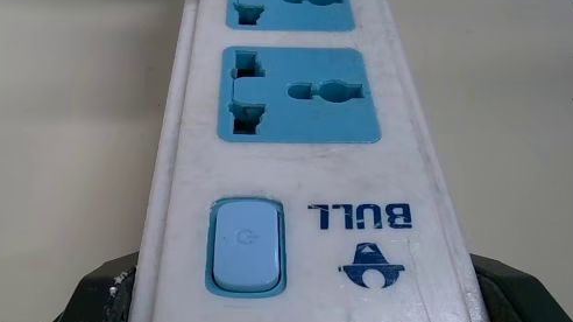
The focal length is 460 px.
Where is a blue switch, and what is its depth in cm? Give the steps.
Pixel: (247, 249)
Opposite edges: (212, 246), (280, 246)
Span in pixels = 280 - 212 = 68 px
Real span ~ 1.1 cm
Depth = focal length * real span / span in pixels = 460 * 1.1 / 68 = 7.4 cm
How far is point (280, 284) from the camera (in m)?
0.07
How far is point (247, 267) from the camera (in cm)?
7.4
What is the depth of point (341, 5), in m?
0.12
